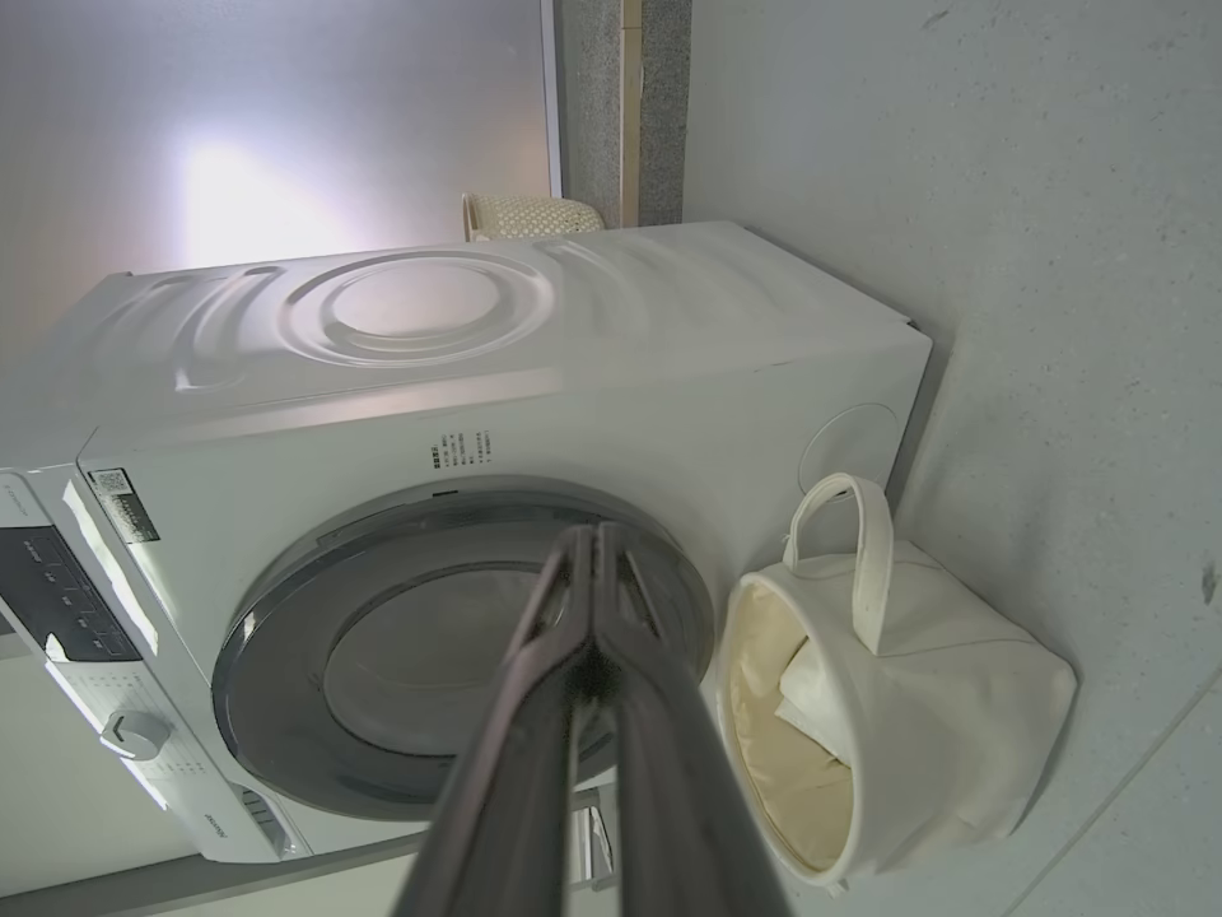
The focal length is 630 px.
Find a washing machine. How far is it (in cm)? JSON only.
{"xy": [252, 492], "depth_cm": 46.6}
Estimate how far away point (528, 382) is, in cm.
50.5
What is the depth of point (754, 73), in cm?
86.5
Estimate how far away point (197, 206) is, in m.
1.158
